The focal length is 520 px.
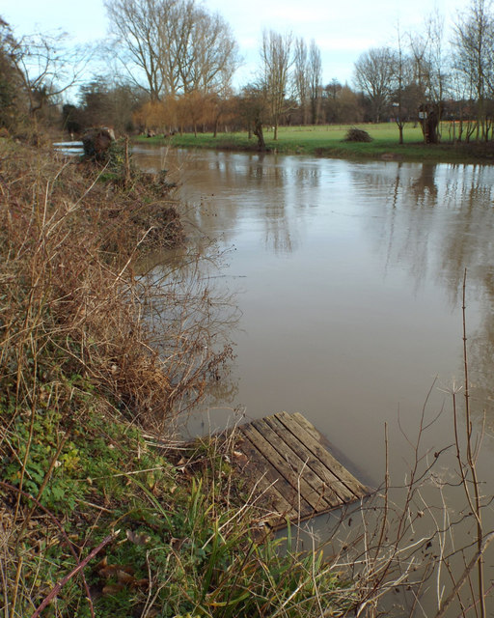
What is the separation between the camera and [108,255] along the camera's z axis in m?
8.12

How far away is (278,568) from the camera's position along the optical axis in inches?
102

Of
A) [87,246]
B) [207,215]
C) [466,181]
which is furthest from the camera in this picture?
[466,181]

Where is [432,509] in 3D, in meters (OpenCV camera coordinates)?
(1.28, 1.38, 3.56)

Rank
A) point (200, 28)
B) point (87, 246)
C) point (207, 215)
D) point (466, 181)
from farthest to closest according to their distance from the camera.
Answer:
point (200, 28)
point (466, 181)
point (207, 215)
point (87, 246)

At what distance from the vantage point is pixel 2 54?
55.1 ft

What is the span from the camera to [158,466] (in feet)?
11.4

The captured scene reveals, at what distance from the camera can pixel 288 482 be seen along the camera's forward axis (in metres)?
3.75

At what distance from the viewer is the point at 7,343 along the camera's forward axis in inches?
128

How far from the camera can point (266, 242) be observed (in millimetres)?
10945

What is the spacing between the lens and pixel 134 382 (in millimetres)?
4324

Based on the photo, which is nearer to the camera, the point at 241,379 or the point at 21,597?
the point at 21,597

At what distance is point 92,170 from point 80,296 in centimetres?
763

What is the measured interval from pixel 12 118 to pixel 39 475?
52.4 feet

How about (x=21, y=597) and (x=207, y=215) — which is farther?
(x=207, y=215)

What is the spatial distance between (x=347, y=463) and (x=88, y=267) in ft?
8.50

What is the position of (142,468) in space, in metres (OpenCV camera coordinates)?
(-0.71, 1.08, 3.50)

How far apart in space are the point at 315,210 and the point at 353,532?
11749 mm

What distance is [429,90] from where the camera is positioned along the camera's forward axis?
28.9 m

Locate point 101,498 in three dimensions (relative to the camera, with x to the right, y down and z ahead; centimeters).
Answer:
(-89, 117, 317)

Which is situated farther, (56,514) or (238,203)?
(238,203)

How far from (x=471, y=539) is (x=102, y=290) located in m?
3.33

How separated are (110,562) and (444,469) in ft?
8.34
